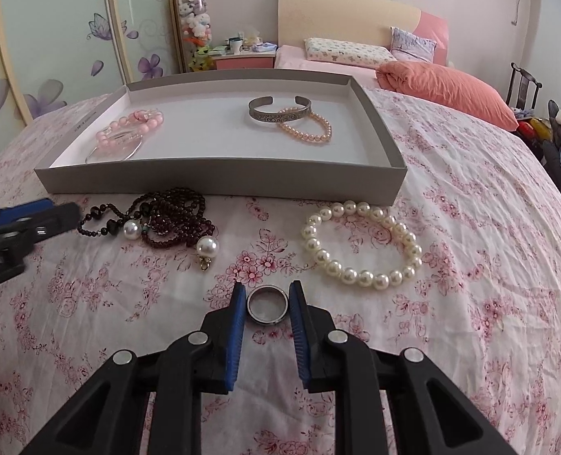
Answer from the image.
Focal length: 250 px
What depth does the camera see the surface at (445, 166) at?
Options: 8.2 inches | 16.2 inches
8.2 inches
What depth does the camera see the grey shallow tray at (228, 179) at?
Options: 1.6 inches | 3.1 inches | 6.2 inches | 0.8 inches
6.2 inches
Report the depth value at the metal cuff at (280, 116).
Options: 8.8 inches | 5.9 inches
8.8 inches
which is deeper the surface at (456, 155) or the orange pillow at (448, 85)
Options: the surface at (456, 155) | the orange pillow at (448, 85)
the orange pillow at (448, 85)
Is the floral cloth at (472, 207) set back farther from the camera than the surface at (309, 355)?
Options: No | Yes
Yes
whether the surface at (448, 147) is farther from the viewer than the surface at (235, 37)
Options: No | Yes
No
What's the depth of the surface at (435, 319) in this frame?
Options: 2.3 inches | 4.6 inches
4.6 inches
